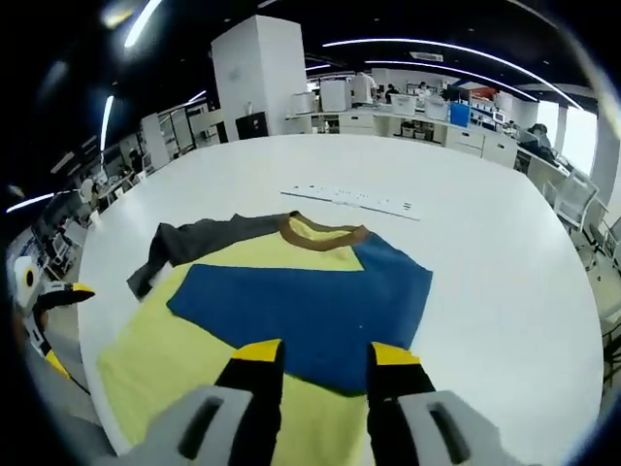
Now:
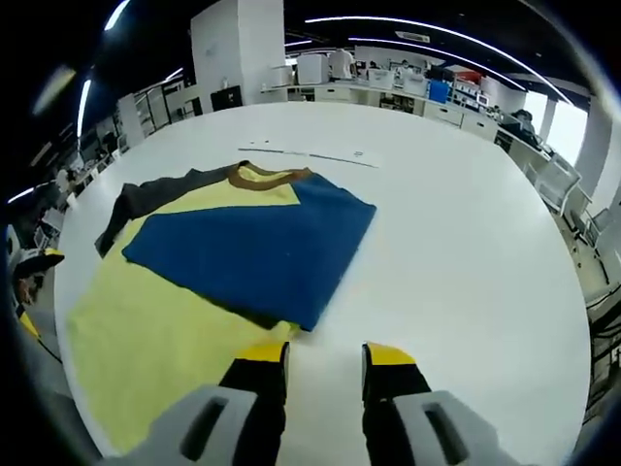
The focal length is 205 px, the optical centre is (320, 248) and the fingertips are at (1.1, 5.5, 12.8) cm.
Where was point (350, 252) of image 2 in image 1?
[415, 326]
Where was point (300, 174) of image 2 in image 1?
[358, 234]
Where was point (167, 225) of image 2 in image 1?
[215, 278]
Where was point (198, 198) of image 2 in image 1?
[249, 252]
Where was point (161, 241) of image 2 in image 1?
[210, 295]
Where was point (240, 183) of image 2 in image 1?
[294, 238]
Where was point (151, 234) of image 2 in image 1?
[198, 286]
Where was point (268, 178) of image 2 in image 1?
[324, 235]
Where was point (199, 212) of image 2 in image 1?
[252, 269]
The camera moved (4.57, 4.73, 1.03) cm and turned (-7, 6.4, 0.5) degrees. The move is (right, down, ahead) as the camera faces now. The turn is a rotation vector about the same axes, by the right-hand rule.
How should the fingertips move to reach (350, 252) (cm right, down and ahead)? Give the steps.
In image 1: (415, 326)
Lens distortion: too large to triangulate
Estimated depth ≈ 18.0 cm
Right of the camera = (x − centre x) × depth / focal length = (350 − 320) × 18.0 / 205 = 2.6 cm
Down from the camera = (y − centre y) × depth / focal length = (252 − 248) × 18.0 / 205 = 0.4 cm
Offset = (right, down, depth) − fingertips = (2.6, 0.4, 18.0) − (1.1, 5.5, 12.8) = (1.5, -5.1, 5.2) cm
Between the fingers? no
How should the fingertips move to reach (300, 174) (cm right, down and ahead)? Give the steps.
In image 1: (358, 234)
Lens distortion: too large to triangulate
Estimated depth ≈ 26.8 cm
Right of the camera ≈ -2.9 cm
Down from the camera ≈ -10.3 cm
Offset = (right, down, depth) − fingertips = (-2.9, -10.3, 26.8) − (1.1, 5.5, 12.8) = (-4.0, -15.8, 14.0) cm
Between the fingers? no
